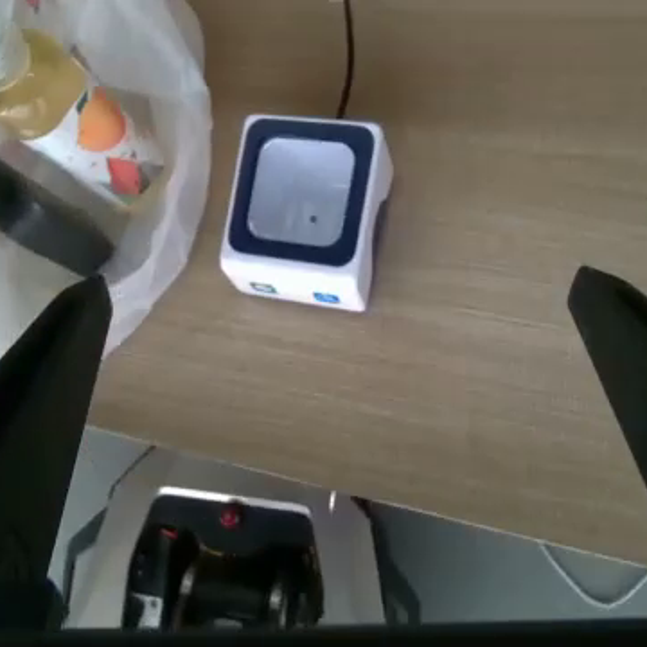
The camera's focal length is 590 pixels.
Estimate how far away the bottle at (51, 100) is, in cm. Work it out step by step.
Actual span ≈ 5.9 cm
Opposite edges: (19, 137), (81, 67)
Span in pixels = √((81 - 19)² + (137 - 67)²) = 94 px
Depth = focal length · actual span / span in pixels = 590 · 5.9 / 94 = 37.0 cm
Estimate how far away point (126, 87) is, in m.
0.438
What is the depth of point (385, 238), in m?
0.413
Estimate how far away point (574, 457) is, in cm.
35.9
